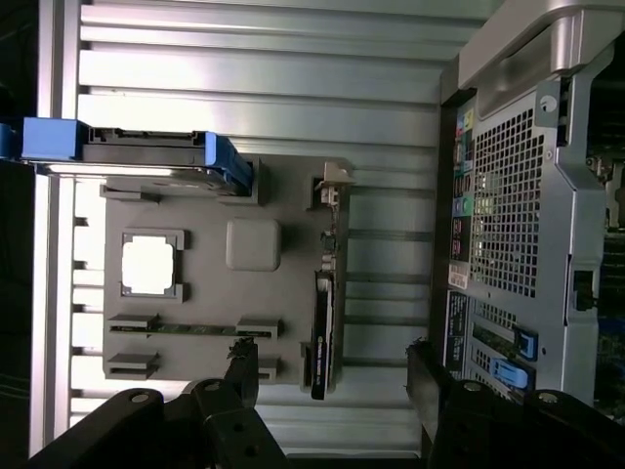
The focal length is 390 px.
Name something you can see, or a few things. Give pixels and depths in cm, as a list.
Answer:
- hard drive [147,155]: 19.6 cm
- gpu [324,322]: 27.1 cm
- processor [149,263]: 33.0 cm
- memory stick [187,329]: 33.4 cm

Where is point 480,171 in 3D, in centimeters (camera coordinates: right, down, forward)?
(12.9, -5.2, 29.1)

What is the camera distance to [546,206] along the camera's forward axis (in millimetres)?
207

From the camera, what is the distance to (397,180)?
35.4 cm

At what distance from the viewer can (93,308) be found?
0.36 meters

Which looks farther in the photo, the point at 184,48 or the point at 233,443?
the point at 184,48

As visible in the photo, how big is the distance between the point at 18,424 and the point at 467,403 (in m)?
1.58

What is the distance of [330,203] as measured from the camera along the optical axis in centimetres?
26.8

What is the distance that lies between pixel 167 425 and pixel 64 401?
0.34 meters

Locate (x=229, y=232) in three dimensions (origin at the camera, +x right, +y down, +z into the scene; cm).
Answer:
(-4.5, -0.4, 20.9)

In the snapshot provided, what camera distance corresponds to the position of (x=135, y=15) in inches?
13.70

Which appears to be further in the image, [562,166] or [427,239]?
[427,239]

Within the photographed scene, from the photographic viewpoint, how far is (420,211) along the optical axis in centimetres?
35.5

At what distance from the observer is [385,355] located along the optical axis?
35.9 centimetres

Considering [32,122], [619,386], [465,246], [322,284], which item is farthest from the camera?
[619,386]

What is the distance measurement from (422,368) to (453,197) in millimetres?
245

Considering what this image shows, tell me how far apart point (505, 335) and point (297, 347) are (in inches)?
6.98

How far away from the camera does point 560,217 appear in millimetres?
196
